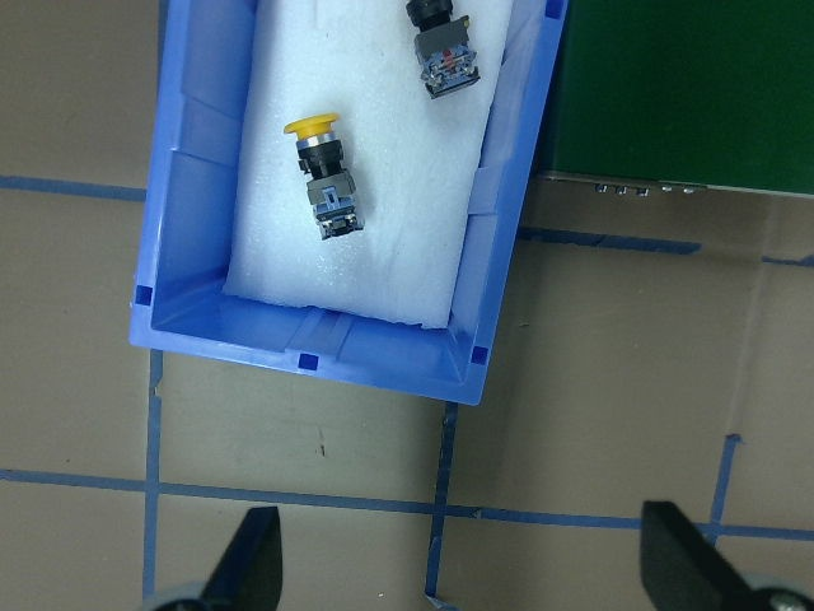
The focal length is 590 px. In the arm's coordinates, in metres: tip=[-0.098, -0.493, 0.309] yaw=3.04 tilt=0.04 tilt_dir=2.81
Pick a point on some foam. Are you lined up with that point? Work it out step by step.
Foam: at (328, 56)
Going straight down, the gripper lands at: (420, 363)
Error right in the picture: about -0.055 m
Error up in the picture: about 0.197 m
Picture right, in the arm's axes = (cos(yaw), sin(yaw)) = (cos(3.04), sin(3.04)) = (-0.995, 0.101)
Picture up, in the arm's axes = (-sin(yaw), cos(yaw)) = (-0.101, -0.995)
Move = error right * picture right + error up * picture up = -0.055 * (-0.995, 0.101) + 0.197 * (-0.101, -0.995) = (0.035, -0.202) m
New position = tip + move = (-0.098, -0.493) + (0.035, -0.202) = (-0.063, -0.695) m
Distance to move = sqrt(0.035^2 + (-0.202)^2) = 0.205 m
Lined up (within 0.02 m)? 0.205 >= 0.02, so no
